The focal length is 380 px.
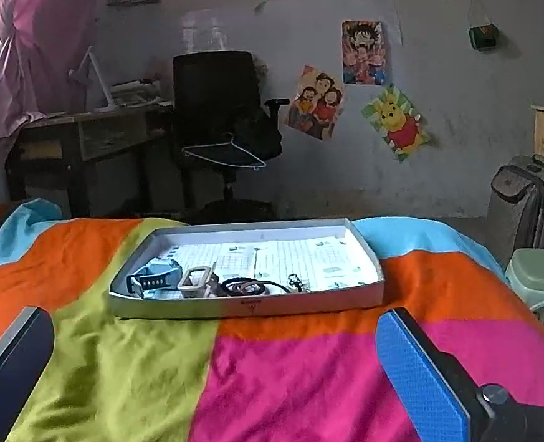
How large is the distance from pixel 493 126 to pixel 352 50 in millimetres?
977

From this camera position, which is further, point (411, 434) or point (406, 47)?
point (406, 47)

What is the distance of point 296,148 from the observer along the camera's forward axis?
2.209 meters

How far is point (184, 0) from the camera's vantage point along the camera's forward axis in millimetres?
1984

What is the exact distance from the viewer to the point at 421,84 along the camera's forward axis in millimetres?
1995

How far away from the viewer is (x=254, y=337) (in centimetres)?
42.7

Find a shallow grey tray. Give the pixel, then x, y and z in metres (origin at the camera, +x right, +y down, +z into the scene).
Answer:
[360, 248], at (0.137, 0.043, 0.580)

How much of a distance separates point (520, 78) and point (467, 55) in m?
0.396

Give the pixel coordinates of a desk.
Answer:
(90, 141)

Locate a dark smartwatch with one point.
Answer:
(149, 275)

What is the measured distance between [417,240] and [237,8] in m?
1.895

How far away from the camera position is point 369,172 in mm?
2199

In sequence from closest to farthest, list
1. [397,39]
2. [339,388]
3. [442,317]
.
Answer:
[339,388]
[442,317]
[397,39]

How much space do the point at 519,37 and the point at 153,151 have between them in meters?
2.462

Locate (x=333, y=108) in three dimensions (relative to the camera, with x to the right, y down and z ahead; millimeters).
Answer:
(365, -635, 2108)

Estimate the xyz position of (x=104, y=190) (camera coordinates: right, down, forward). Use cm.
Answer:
(-91.4, -16.4, 196.1)

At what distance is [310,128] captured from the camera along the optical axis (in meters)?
2.160

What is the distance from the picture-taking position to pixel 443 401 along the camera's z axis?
2.91 inches

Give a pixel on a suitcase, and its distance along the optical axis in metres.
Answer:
(527, 197), 1.069 metres

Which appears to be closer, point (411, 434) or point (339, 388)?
point (411, 434)

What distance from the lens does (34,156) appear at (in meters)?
1.140
